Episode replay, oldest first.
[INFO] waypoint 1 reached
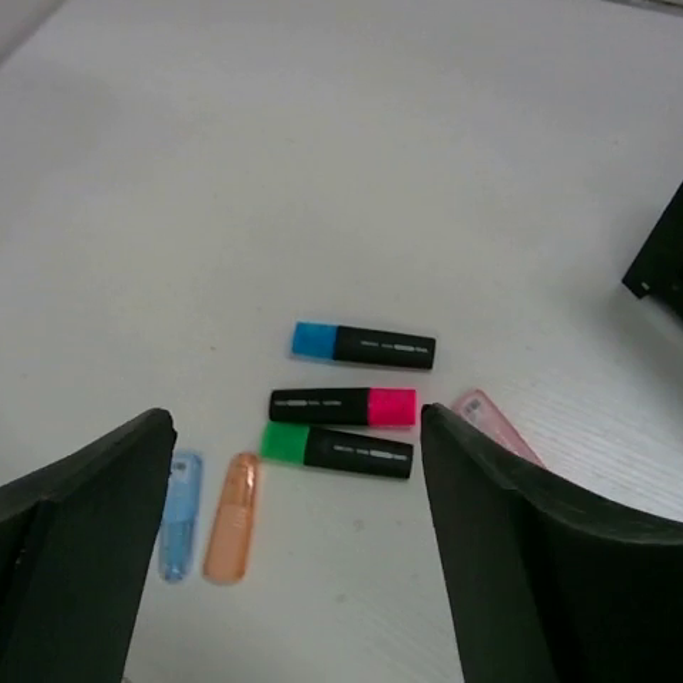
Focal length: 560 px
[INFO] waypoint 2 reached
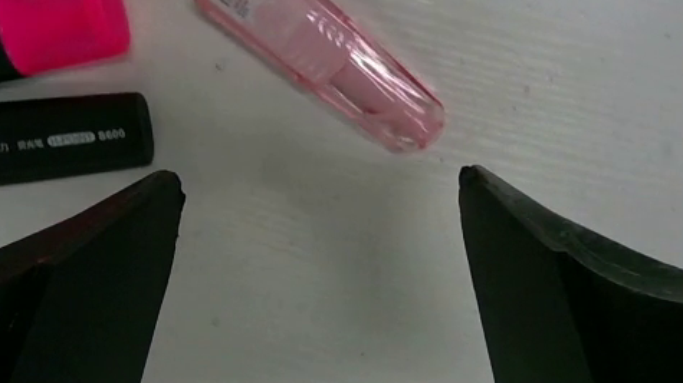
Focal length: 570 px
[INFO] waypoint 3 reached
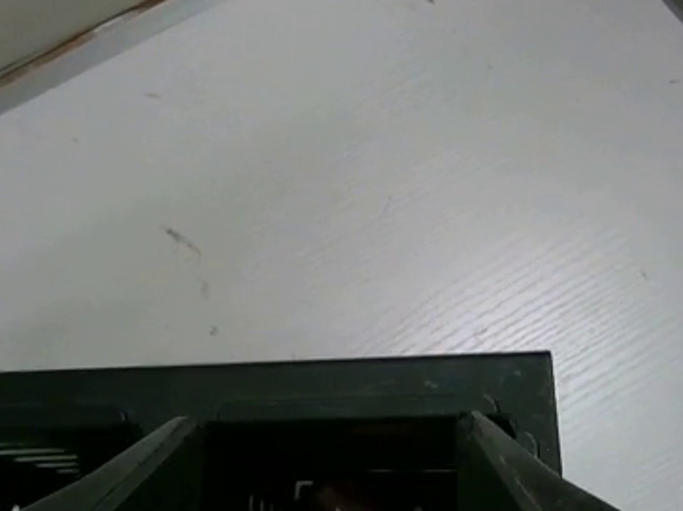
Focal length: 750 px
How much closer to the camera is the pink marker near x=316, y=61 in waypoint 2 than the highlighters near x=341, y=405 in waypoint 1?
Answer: 220 mm
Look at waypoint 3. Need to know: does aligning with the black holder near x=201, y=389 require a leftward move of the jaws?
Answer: Yes
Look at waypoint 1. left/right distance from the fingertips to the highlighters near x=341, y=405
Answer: 24 mm right
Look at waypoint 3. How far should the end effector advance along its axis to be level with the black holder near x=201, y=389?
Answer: ~28 mm
